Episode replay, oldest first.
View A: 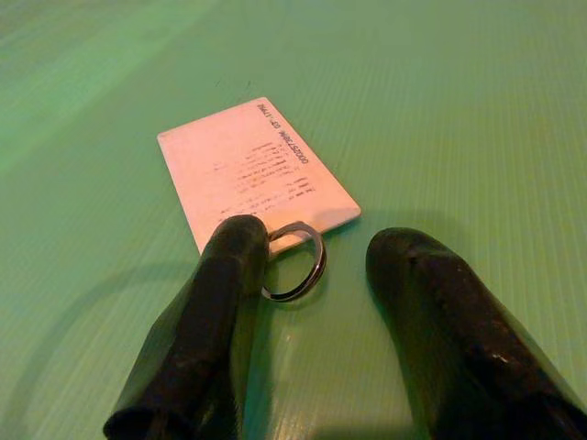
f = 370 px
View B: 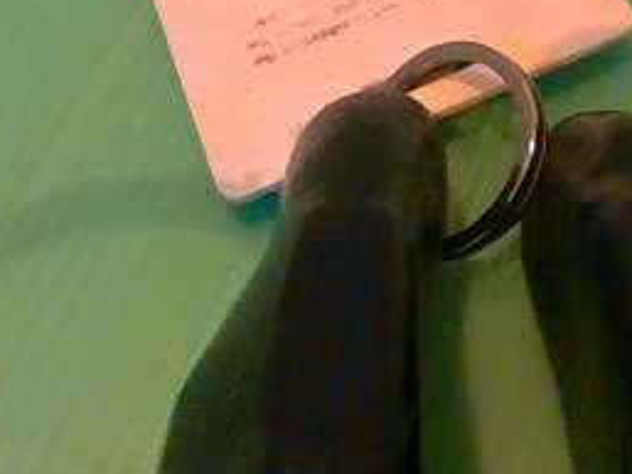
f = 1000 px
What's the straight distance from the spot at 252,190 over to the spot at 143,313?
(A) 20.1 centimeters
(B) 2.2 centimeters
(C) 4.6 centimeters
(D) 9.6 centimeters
(B)
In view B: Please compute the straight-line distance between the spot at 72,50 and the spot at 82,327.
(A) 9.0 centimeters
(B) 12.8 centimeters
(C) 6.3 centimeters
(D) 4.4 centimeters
(D)
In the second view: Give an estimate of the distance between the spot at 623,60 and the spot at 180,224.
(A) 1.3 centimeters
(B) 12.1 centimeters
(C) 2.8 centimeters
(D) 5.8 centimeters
(D)
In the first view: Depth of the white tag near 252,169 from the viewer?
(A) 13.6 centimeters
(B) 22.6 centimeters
(A)
